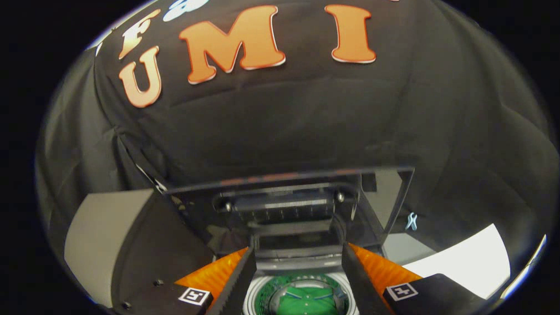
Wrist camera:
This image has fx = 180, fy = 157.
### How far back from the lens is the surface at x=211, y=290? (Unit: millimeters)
71

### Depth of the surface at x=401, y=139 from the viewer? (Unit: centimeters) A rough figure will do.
66

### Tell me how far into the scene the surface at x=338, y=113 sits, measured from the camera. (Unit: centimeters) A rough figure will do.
65

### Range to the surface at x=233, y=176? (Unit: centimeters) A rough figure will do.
88

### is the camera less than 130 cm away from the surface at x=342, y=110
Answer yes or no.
Yes

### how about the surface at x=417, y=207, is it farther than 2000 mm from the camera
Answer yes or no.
No

